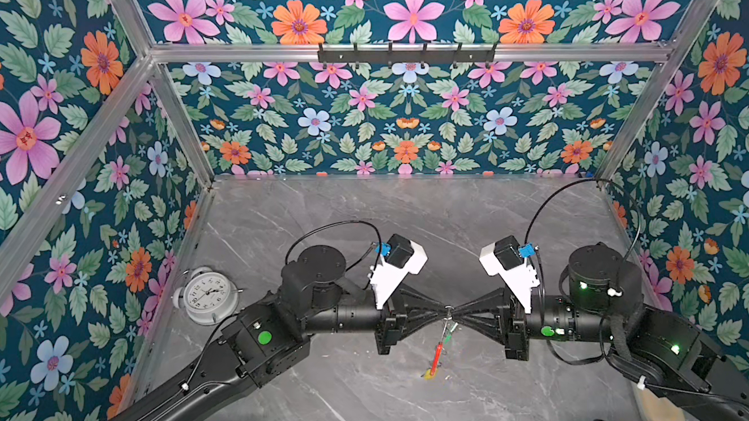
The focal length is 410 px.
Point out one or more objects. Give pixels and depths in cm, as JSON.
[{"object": "black hook rail", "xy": [461, 55], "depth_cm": 93.3}, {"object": "white round alarm clock", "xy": [207, 296], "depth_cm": 94.0}]
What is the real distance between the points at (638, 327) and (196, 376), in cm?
49.8
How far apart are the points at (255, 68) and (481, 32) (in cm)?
53.4
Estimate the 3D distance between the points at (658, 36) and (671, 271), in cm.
54.6
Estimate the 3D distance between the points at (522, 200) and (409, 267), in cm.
75.9
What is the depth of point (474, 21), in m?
0.912
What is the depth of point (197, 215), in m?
1.209
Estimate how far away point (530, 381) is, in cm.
86.6
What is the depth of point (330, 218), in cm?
114.4
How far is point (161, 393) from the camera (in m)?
0.436
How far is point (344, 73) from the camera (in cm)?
100.9
